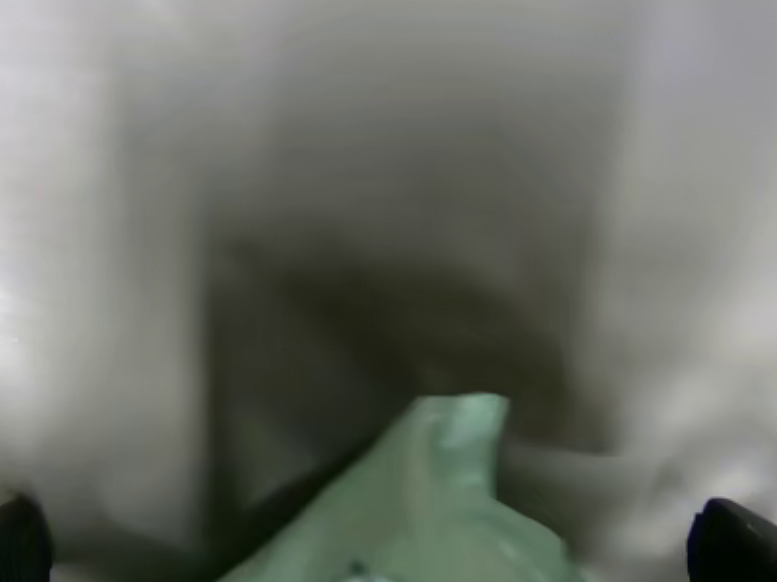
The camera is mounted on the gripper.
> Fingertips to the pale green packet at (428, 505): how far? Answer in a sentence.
Distance from the claw tips to the pale green packet at (428, 505) is estimated at 2.2 cm.
